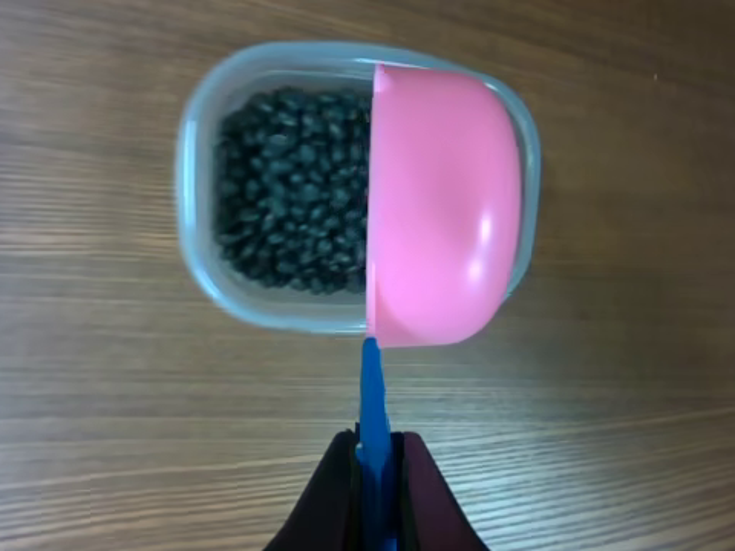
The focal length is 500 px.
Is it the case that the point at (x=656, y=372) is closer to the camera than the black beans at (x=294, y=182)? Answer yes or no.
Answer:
no
